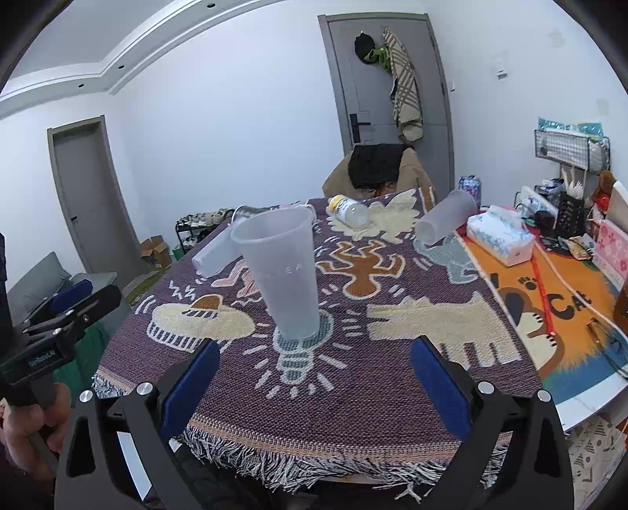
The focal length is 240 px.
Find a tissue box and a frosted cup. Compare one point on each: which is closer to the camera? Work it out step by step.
Tissue box: pixel (511, 245), depth ≈ 32.4 cm
Frosted cup: pixel (275, 241), depth ≈ 21.0 cm
Depths: 21.0 < 32.4
Closer: frosted cup
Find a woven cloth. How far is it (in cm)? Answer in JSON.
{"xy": [291, 415], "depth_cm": 20.9}
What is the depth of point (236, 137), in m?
1.76
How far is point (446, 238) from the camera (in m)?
0.46
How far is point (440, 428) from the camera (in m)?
0.16
